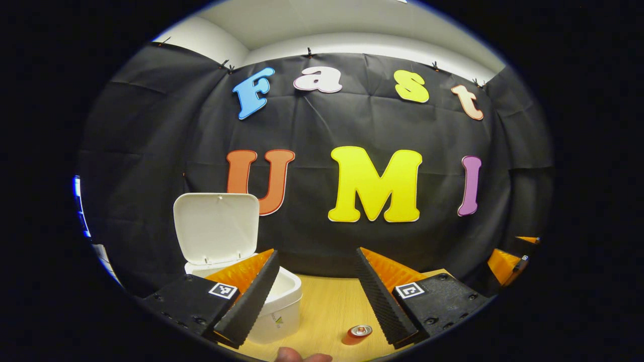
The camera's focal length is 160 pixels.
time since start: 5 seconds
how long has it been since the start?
it's been 5 seconds since the start.
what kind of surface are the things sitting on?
they're on a light wooden surface.
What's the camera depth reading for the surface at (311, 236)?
roughly 56.5cm
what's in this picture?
a fisheye view of a gripper's two jaws in front of a small white toilet with its lid up and a red can, with colourful letters on a black curtain behind them.
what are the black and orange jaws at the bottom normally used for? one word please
gripping
